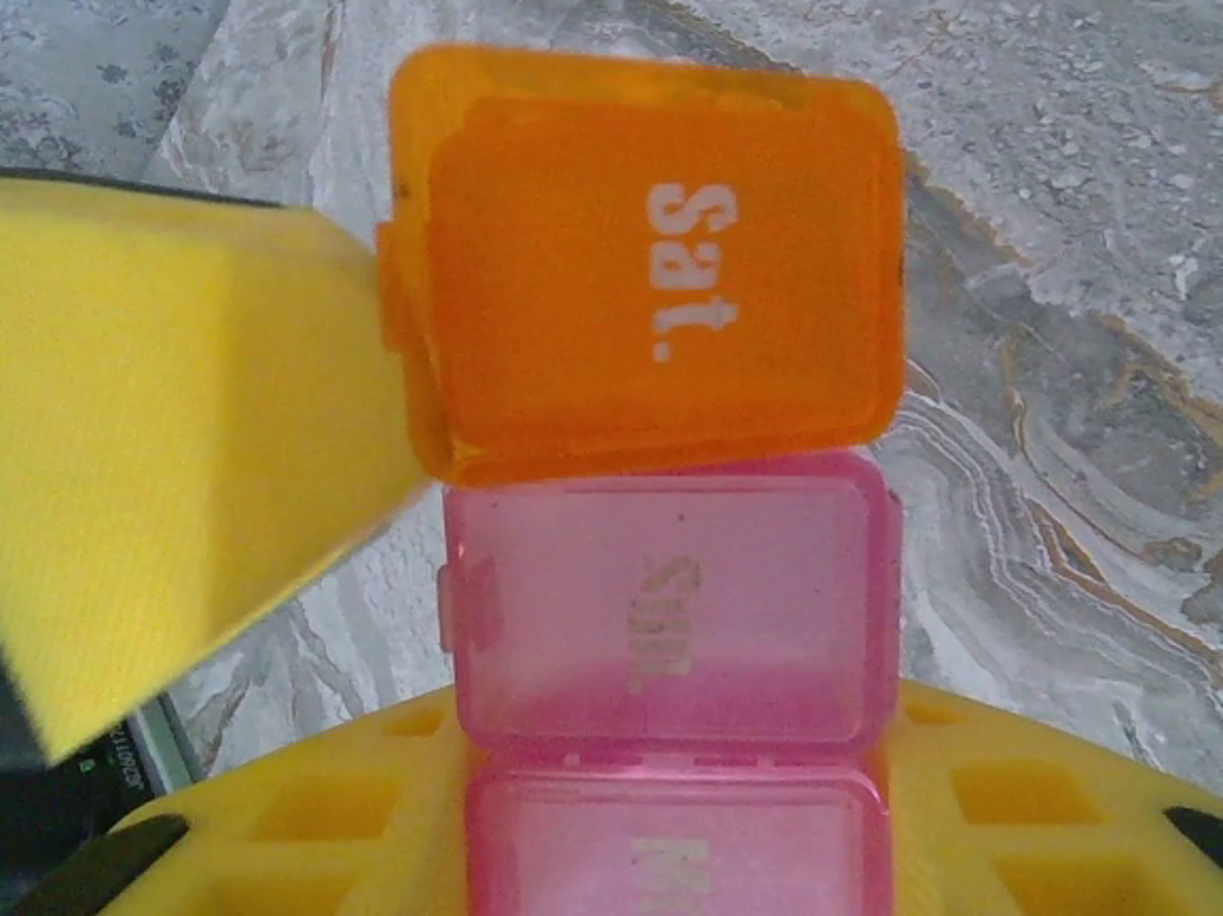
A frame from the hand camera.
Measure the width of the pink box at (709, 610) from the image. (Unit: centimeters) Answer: about 2.5 centimeters
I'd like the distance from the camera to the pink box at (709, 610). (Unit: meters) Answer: about 0.073 meters
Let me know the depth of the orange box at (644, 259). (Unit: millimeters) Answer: about 66 millimeters
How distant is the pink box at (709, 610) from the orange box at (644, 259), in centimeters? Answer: about 3.1 centimeters
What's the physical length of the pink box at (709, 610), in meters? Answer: about 0.041 meters
